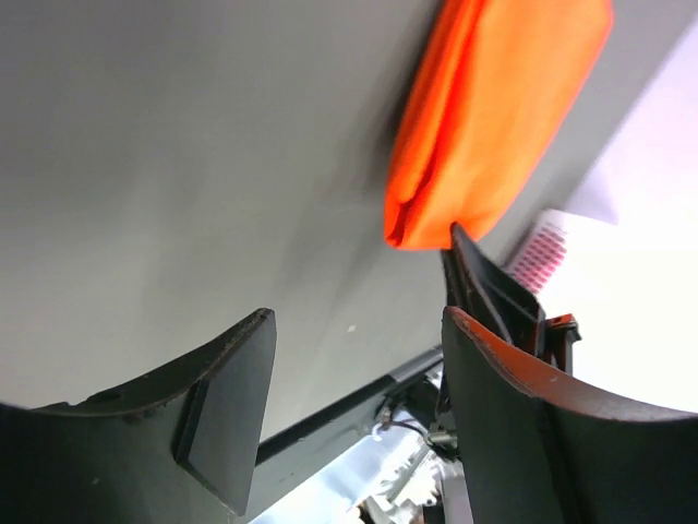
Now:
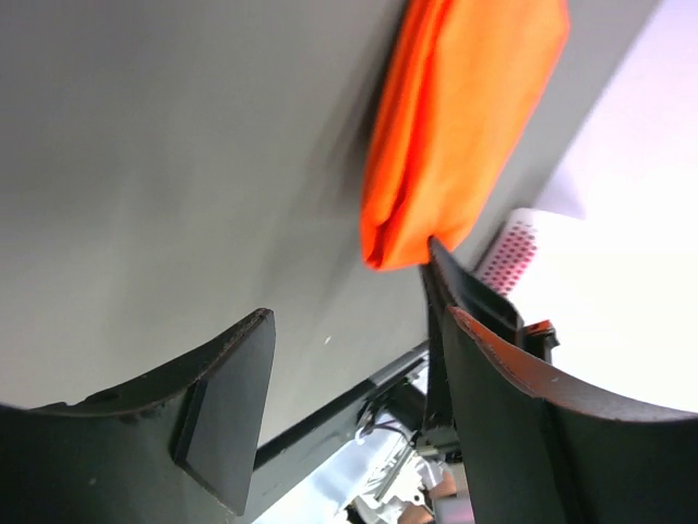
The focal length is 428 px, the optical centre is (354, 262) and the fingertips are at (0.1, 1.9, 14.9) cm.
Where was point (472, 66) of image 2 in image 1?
[510, 49]
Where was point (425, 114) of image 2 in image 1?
[459, 95]
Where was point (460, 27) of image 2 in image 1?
[501, 10]
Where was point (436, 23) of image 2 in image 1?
[477, 4]
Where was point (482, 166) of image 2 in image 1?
[516, 157]
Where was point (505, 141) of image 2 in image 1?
[540, 135]
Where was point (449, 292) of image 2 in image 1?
[470, 278]
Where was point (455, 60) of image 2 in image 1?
[493, 42]
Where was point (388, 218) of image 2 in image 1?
[413, 197]
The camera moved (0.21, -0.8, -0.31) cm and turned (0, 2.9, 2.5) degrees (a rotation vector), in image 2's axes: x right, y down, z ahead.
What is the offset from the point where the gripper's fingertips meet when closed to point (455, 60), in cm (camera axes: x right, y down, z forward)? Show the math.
Match in image 1: (493, 42)
Lens distortion: small
Corrected for the turn = (493, 42) rotated by (0, -2.9, -2.5) degrees = (460, 40)
Shift in y = 40 - 60 = -20 px
Pixels from centre = 40 - 262 = -222 px
Depth = (focal length * move down - pixels from centre * move ahead) / shift = (428 * (-0.8) - (-222) * (-0.31)) / (-20) = (-342.4 - 68.82) / (-20) = -411.22 / (-20) = 20.6 cm
Right of the camera = (x - centre x) * depth / focal length = (455 - 354) * 20.6 / 428 = 4.9 cm
Down from the camera = (y - centre y) * depth / focal length = (60 - 262) * 20.6 / 428 = -9.7 cm
From the fingertips = (right, down, depth) - fingertips = (4.9, -9.7, 20.6) - (0.1, 1.9, 14.9) = (4.8, -11.6, 5.7) cm
Would closing now pinch that exact spot? no
